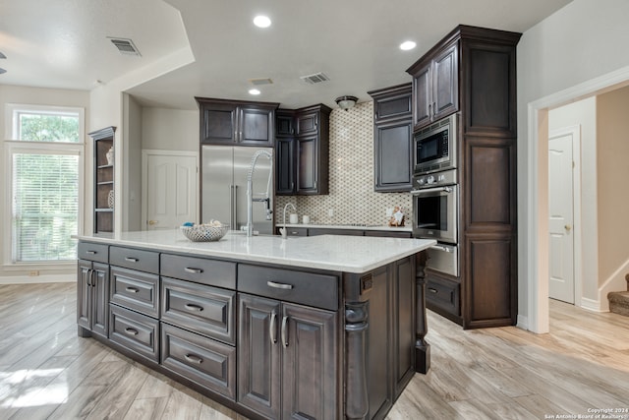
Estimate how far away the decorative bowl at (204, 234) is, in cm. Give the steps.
Opposite edges: (181, 231), (228, 230)
Physical span ≈ 30.0 cm
Apparent span = √((228 - 181)² + (231 - 230)²) = 47 px
Focal length ≈ 330 px
Distance = focal length × physical span / apparent span = 330 × 30.0 / 47 = 210.6 cm
